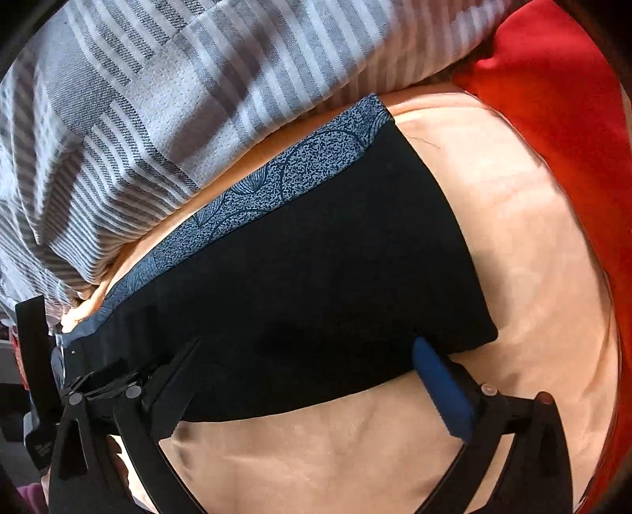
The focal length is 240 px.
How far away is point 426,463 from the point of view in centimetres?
11.0

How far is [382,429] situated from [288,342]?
0.083 m

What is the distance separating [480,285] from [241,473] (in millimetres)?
232

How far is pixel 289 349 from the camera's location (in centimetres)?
15.2

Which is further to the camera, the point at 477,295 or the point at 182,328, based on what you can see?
the point at 182,328

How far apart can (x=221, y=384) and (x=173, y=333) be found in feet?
0.216

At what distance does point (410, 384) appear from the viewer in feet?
0.421

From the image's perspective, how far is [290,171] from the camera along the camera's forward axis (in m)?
0.166

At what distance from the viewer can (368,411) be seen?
0.132 m

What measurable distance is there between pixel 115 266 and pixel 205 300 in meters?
0.238

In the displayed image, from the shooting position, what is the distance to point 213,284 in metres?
0.177

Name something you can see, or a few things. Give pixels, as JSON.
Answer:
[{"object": "pants", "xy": [316, 257]}, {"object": "sheet", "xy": [514, 237]}]

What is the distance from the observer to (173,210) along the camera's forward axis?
225mm

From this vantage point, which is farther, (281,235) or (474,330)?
(281,235)

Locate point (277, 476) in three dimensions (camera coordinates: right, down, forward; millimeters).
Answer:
(-30, 160, 141)

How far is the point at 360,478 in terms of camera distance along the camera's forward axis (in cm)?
12.1

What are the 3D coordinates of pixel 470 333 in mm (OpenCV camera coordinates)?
(89, 35, 118)
